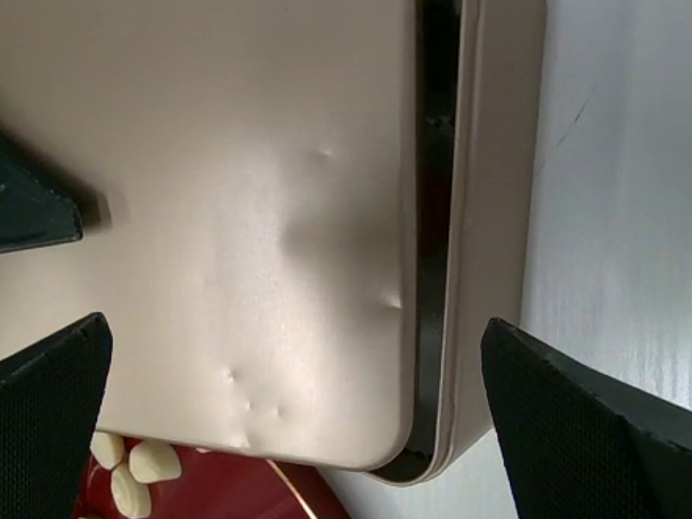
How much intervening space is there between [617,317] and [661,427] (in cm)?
13.9

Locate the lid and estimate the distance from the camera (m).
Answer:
(193, 168), 0.194 m

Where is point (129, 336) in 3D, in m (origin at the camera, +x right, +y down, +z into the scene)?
(-0.078, 0.028, 0.215)

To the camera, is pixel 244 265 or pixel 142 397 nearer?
pixel 244 265

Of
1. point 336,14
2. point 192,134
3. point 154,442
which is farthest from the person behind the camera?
point 154,442

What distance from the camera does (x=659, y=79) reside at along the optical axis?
7.89 inches

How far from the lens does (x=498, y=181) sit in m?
0.201

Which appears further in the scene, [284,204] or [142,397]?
[142,397]

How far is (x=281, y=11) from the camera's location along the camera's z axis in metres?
0.176

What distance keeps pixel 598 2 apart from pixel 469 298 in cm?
10.8

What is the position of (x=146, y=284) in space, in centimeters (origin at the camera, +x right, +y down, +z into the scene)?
(-6.9, 0.9, 20.9)

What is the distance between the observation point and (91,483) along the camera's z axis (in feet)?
1.441

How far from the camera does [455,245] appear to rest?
0.609ft

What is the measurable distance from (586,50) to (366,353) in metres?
0.126

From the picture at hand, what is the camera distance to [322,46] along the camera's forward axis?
0.572 ft

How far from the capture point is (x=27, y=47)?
0.669 ft

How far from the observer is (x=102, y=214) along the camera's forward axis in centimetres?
20.8
